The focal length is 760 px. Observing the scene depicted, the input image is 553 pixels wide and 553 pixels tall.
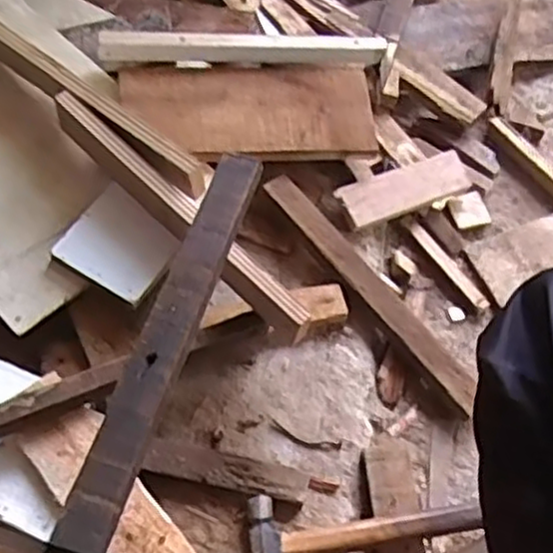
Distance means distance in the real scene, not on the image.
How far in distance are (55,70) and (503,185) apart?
0.54 m

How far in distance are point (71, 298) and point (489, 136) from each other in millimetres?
559

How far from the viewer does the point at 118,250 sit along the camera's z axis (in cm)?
76.5

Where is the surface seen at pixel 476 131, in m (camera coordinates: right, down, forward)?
(0.256, -0.185, 0.965)

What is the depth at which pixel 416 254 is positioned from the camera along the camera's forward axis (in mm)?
882

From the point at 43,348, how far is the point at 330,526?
325mm

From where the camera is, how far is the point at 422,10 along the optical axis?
105.1 cm

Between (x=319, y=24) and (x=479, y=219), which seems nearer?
(x=479, y=219)

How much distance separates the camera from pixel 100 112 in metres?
0.77

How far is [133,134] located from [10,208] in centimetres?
15.2

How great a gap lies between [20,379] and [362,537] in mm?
343

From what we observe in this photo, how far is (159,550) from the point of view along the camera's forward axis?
2.017ft

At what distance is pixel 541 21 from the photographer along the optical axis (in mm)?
1086

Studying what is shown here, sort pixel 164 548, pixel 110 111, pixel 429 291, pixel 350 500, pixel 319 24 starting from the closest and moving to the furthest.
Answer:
1. pixel 164 548
2. pixel 350 500
3. pixel 110 111
4. pixel 429 291
5. pixel 319 24

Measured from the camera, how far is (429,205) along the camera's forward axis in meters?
0.91

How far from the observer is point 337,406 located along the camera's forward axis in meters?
0.75

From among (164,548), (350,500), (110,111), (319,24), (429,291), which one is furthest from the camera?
(319,24)

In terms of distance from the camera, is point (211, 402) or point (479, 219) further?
point (479, 219)

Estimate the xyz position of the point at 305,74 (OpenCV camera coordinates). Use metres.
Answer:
(0.035, -0.240, 0.904)

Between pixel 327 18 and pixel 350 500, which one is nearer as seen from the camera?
pixel 350 500

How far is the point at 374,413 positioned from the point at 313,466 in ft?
0.30

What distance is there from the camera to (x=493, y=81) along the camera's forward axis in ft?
3.27

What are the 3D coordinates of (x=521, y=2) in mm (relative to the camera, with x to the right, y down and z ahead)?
(349, -390, 1079)
